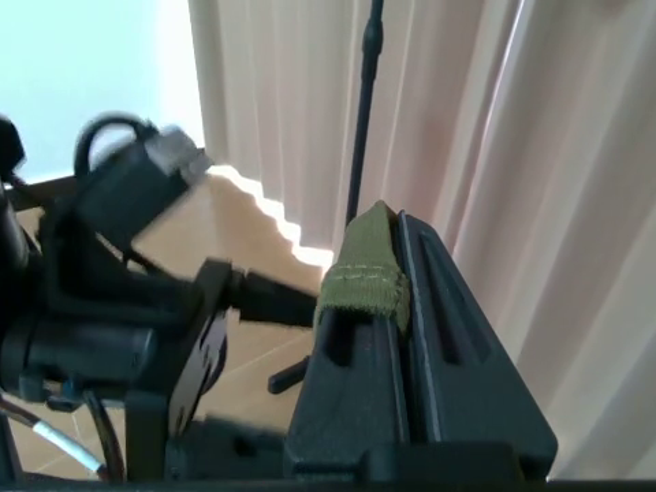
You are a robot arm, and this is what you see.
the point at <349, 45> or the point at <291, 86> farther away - the point at <291, 86>
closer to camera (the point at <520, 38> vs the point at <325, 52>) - the point at <520, 38>
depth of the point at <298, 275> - 1.436 m
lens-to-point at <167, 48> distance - 1.649 m
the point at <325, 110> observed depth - 1.063 m
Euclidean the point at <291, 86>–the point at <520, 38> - 0.624 m
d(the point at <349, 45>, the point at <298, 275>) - 0.743 m
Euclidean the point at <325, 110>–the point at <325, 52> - 0.133 m
